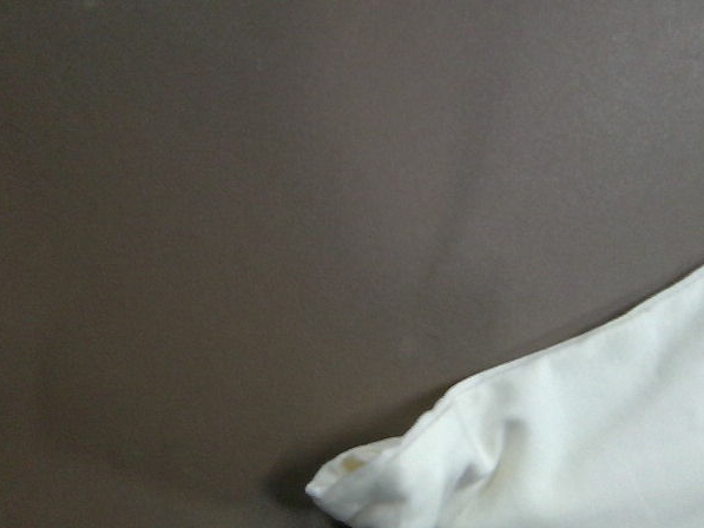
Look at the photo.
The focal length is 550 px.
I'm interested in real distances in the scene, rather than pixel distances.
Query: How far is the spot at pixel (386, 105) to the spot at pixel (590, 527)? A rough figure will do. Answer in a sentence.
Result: Going straight from the spot at pixel (386, 105) to the spot at pixel (590, 527) covers 14 centimeters.
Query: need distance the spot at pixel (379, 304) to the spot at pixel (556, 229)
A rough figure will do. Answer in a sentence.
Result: The spot at pixel (556, 229) lies at a distance from the spot at pixel (379, 304) of about 6 centimeters.
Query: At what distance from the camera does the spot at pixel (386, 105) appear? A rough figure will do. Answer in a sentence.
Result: Measured from the camera, the spot at pixel (386, 105) is 16 centimeters away.
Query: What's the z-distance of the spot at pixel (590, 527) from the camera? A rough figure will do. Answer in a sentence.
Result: The distance from the camera to the spot at pixel (590, 527) is 16 centimeters.
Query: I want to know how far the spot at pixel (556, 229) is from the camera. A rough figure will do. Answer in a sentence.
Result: In camera coordinates, the spot at pixel (556, 229) has a depth of 16 centimeters.
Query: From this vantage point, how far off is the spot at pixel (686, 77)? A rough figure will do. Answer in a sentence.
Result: Judging by eye, the spot at pixel (686, 77) is 17 centimeters from the camera.
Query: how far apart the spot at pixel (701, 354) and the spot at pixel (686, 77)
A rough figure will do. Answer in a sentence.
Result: The segment joining the spot at pixel (701, 354) and the spot at pixel (686, 77) has a length of 9 centimeters.
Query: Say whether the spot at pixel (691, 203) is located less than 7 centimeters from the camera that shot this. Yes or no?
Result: no
